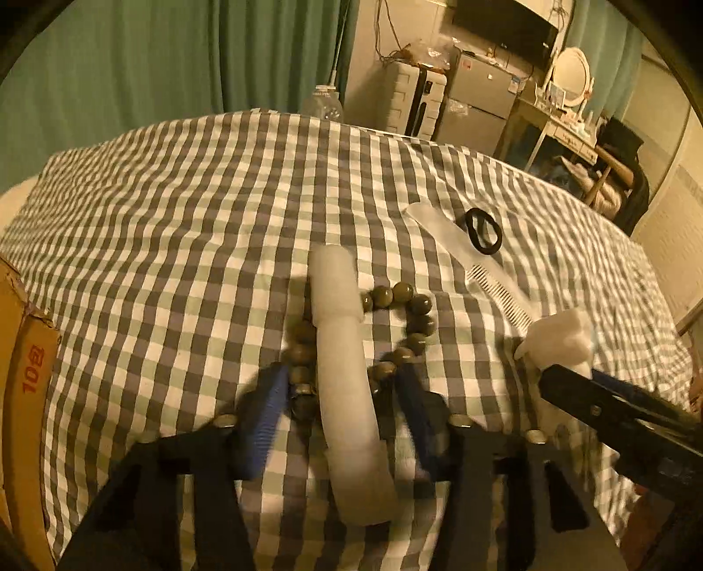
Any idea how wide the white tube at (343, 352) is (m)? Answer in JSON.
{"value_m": 0.021}

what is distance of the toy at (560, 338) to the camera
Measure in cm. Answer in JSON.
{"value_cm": 10.5}

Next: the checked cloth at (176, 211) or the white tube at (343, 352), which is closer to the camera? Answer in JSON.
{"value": "white tube"}

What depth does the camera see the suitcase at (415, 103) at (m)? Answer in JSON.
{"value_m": 1.064}

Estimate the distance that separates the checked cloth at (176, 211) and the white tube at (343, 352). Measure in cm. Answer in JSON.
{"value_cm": 15.5}

